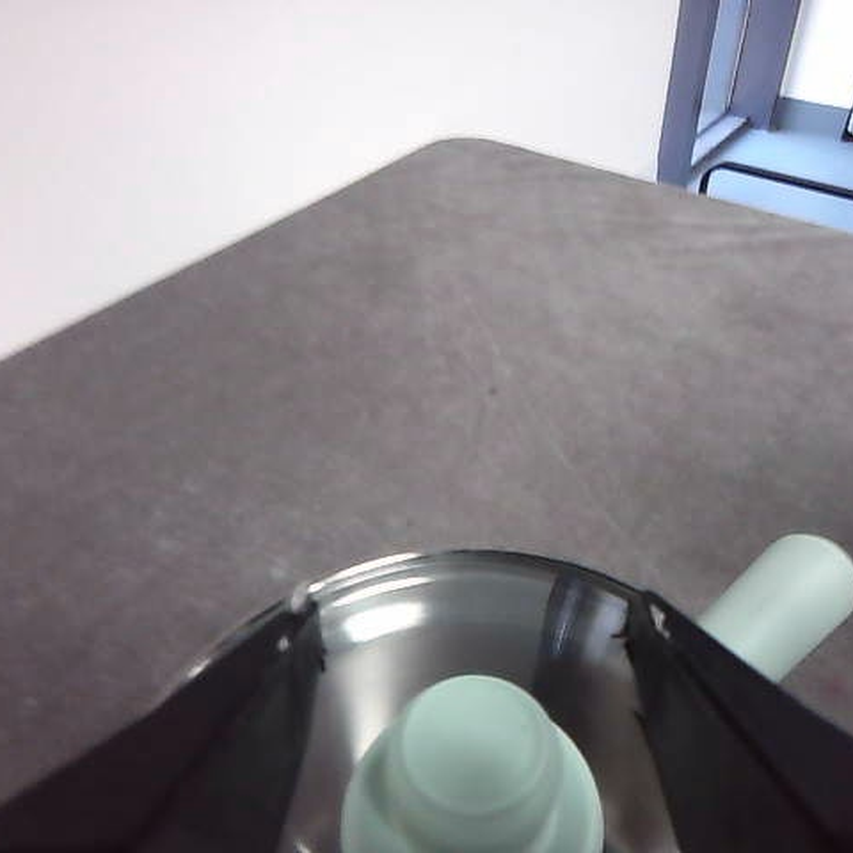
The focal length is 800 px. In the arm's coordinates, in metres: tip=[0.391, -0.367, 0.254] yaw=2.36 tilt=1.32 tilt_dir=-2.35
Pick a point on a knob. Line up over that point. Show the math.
Knob: at (473, 782)
Going straight down, the gripper lands at: (491, 755)
Gap right in the image ≈ -0.003 m
Gap up in the image ≈ -0.004 m
Image right, in the arm's axes = (cos(yaw), sin(yaw)) = (cos(2.36), sin(2.36)) = (-0.710, 0.704)
Image up, in the arm's axes = (-sin(yaw), cos(yaw)) = (-0.704, -0.710)
Move = gap right × image right + gap up × image up = -0.003 × (-0.710, 0.704) + (-0.004) × (-0.704, -0.710) = (0.005, 0.001) m
New position = tip + move = (0.391, -0.367) + (0.005, 0.001) = (0.396, -0.366) m
Distance to move = √(0.005² + 0.001²) = 0.005 m
Lined up already (within 0.02 m)? 0.005 < 0.02, so yes
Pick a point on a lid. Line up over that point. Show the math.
Lid: at (430, 622)
Going straight down, the gripper lands at: (491, 755)
Gap right in the image ≈ -0.017 m
Gap up in the image ≈ 0.073 m
Image right, in the arm's axes = (cos(yaw), sin(yaw)) = (cos(2.36), sin(2.36)) = (-0.710, 0.704)
Image up, in the arm's axes = (-sin(yaw), cos(yaw)) = (-0.704, -0.710)
Move = gap right × image right + gap up × image up = -0.017 × (-0.710, 0.704) + 0.073 × (-0.704, -0.710) = (-0.039, -0.064) m
New position = tip + move = (0.391, -0.367) + (-0.039, -0.064) = (0.352, -0.431) m
Distance to move = √((-0.039)² + (-0.064)²) = 0.075 m
Lined up already (within 0.02 m)? 0.075 ≥ 0.02, so no
